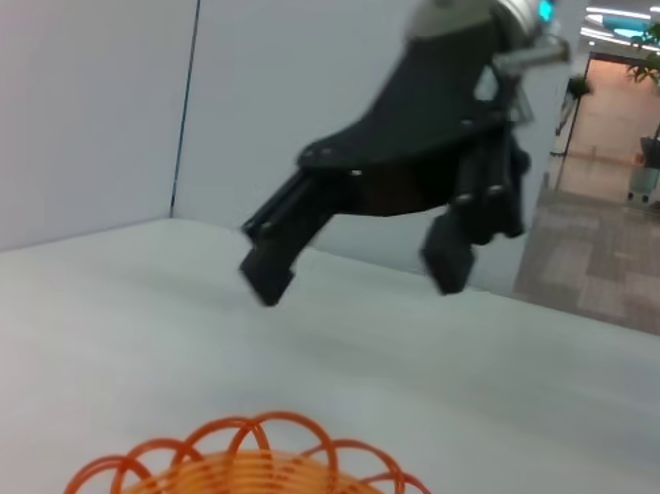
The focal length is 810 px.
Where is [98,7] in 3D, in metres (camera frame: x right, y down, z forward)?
(-0.185, -0.192, 0.656)

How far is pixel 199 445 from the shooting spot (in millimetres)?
363

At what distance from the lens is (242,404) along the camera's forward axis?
43.2cm

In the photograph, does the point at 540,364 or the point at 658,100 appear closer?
the point at 540,364

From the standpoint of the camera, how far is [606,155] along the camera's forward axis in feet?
12.20

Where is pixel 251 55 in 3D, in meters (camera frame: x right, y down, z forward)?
(-0.076, -0.186, 0.794)

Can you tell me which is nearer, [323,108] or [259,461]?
[259,461]

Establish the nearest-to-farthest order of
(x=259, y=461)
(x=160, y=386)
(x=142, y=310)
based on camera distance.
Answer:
(x=259, y=461)
(x=160, y=386)
(x=142, y=310)

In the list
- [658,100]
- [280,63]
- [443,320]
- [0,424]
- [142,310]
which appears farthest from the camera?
[658,100]

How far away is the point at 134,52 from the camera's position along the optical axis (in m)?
0.71

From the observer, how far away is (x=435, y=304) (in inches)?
27.32

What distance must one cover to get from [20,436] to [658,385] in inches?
17.00

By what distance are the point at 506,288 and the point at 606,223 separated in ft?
10.58

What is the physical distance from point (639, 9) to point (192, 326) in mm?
3513

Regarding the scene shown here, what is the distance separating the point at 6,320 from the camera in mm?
492

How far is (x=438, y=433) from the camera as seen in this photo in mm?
439

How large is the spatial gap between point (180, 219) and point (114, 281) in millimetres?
248

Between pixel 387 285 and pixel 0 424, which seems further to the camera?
pixel 387 285

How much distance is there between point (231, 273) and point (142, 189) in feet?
0.50

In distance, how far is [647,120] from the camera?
3662 millimetres

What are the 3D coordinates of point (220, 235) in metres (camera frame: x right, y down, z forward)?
(-0.109, -0.012, 0.808)

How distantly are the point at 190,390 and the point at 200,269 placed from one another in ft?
0.80

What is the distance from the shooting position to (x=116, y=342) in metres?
0.49
